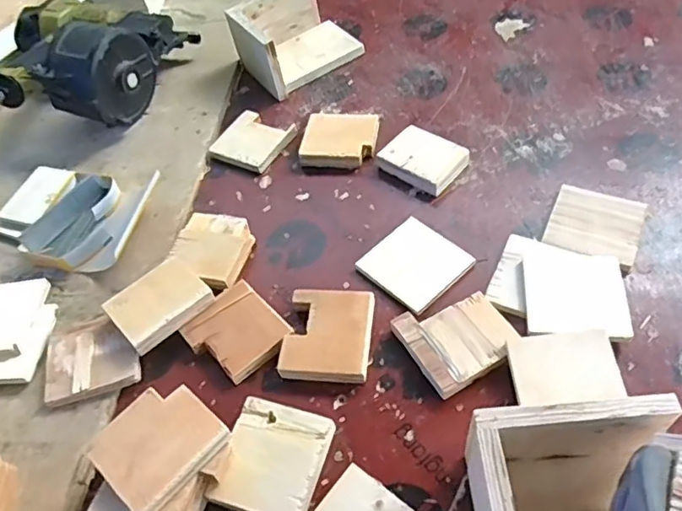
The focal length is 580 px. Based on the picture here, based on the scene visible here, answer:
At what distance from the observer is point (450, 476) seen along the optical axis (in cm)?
48.0

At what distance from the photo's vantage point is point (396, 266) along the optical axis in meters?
0.603

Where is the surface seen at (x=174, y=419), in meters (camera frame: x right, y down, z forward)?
(-0.136, 0.134, 0.472)

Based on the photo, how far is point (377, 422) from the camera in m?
0.515

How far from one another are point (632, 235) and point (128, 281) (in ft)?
1.772

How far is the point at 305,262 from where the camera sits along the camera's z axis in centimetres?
63.6

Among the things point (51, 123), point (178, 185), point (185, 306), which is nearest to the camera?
point (185, 306)

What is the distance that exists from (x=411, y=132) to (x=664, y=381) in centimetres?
37.8

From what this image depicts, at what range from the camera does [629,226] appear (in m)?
0.599

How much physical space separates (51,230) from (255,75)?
0.355 meters

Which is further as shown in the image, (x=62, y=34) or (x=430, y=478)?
(x=62, y=34)

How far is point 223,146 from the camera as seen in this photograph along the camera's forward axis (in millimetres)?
752

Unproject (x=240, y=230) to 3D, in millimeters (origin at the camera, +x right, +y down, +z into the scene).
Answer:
(-113, -28, 655)

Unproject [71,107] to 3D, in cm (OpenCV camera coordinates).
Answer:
(-34.8, -19.1, 74.6)

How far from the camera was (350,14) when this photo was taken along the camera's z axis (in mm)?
913

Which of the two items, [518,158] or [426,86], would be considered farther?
[426,86]

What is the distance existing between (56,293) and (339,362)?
33.9cm

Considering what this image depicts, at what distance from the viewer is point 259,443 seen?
1.627 ft

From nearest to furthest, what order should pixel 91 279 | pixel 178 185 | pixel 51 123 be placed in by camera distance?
pixel 91 279 → pixel 178 185 → pixel 51 123

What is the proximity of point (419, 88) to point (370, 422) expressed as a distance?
0.467 metres

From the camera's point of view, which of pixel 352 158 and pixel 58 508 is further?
pixel 352 158

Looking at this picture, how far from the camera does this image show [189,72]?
2.819 ft

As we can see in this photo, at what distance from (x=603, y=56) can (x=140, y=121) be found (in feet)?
2.092
